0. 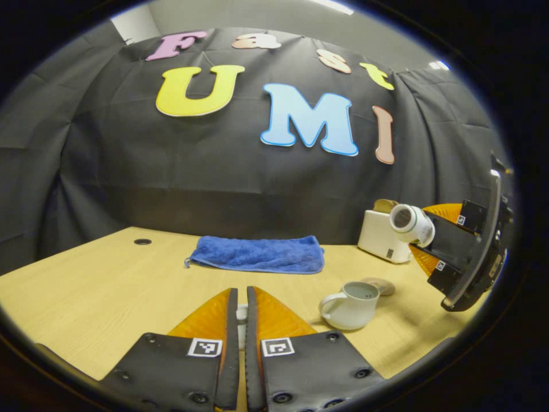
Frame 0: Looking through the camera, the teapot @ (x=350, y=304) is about 19.8 cm away.
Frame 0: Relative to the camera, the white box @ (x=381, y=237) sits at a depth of 55.4 cm.
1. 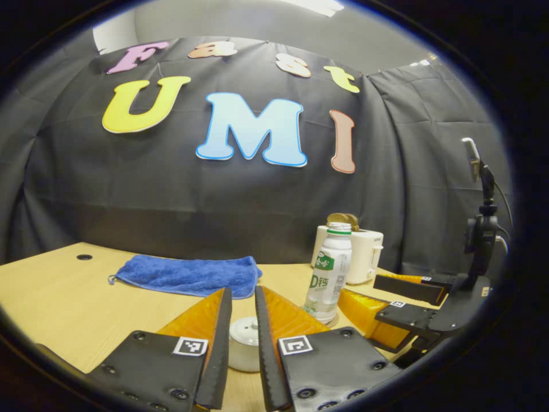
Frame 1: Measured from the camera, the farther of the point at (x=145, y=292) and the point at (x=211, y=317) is the point at (x=145, y=292).
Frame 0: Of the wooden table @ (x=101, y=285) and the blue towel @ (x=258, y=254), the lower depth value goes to the wooden table.
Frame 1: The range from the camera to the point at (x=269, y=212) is 61.7 cm.
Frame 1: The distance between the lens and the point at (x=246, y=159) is 58.6 cm.
